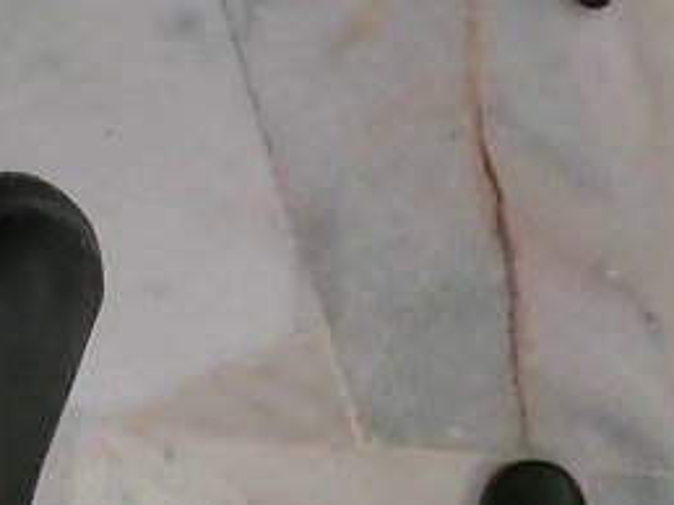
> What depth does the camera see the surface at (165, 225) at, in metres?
Depth: 0.69 m.
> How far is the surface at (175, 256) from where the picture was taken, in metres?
The surface at (175, 256) sits about 0.68 m away.
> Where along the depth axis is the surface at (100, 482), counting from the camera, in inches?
The surface at (100, 482) sits about 26 in away.
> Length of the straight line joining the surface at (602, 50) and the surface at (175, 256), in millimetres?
I'd say 309 mm.
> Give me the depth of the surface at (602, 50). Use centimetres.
Maybe 69 cm.
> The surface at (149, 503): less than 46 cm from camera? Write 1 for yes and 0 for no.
0
